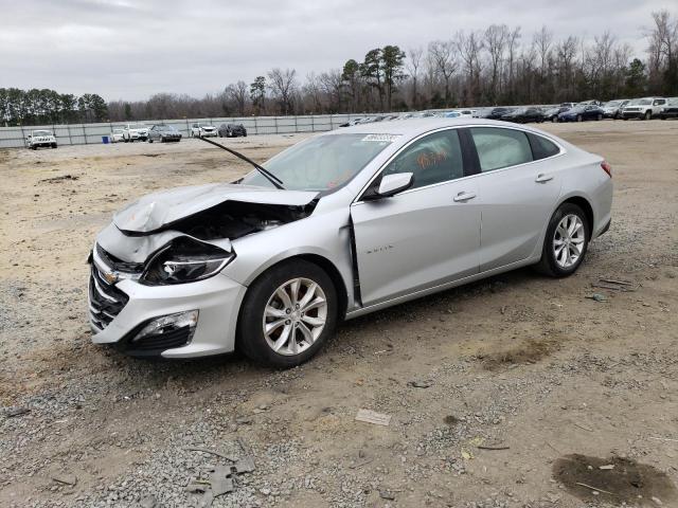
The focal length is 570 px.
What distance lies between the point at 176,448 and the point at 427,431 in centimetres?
138

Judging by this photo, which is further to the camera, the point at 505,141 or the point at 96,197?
the point at 96,197

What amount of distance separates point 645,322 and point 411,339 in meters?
1.88

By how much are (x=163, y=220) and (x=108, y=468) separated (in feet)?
5.11

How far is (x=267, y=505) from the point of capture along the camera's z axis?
2.64 m

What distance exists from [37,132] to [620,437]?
172 ft

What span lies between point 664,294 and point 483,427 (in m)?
2.92

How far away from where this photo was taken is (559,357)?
399 cm

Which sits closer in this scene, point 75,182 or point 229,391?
point 229,391

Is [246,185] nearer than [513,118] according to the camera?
Yes

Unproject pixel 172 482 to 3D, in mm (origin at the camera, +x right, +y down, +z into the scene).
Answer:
(-827, 1131, 2830)

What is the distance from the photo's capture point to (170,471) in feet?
9.54

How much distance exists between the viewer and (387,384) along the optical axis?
12.2ft

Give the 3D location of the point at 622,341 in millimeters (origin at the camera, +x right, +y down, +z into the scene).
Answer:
(2081, 642, 4195)

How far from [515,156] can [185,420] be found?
3.69 m

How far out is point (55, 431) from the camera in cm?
334

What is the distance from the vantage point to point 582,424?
3.15m

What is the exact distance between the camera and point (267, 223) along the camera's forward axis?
400cm

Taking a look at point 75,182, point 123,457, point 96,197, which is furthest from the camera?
point 75,182

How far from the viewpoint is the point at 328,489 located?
2.74 metres

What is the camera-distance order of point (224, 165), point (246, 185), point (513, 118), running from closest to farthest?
point (246, 185) < point (224, 165) < point (513, 118)

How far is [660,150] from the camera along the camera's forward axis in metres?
19.8

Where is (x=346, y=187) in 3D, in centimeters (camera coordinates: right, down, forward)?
(6, -49, 420)
